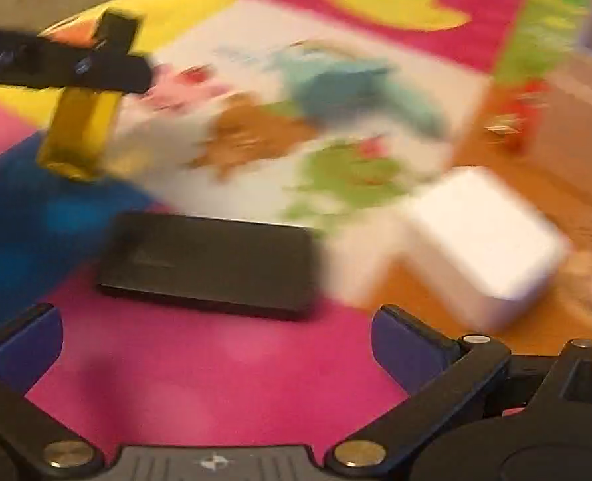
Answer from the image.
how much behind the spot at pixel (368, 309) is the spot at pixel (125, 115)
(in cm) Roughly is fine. 7 cm
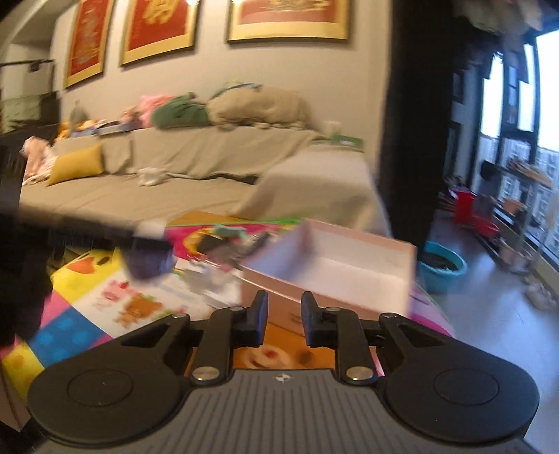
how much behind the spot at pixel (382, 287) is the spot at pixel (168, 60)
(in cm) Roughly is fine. 91 cm
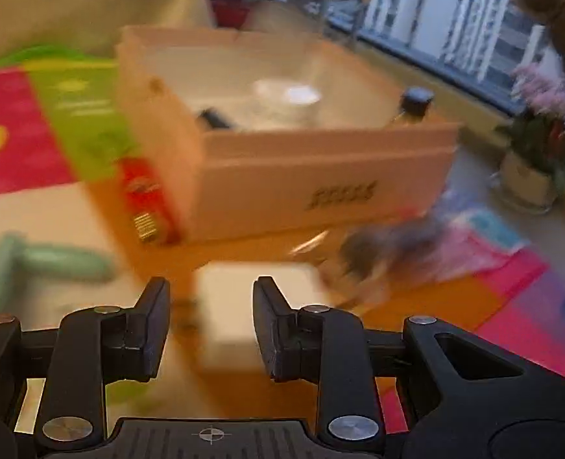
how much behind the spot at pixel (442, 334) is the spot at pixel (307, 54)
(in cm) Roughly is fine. 35 cm
